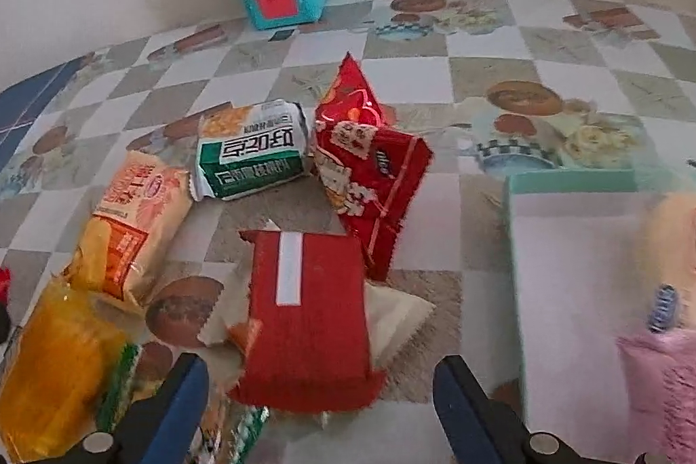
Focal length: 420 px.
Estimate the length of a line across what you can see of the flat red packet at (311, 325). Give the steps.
Real span ~ 6.7 cm
Opposite edges: (306, 413), (318, 233)
Span in the image = sqrt((318 - 306)**2 + (413 - 233)**2) = 180 px
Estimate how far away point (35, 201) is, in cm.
30.4
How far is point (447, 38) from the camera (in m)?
0.30
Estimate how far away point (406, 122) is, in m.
0.25
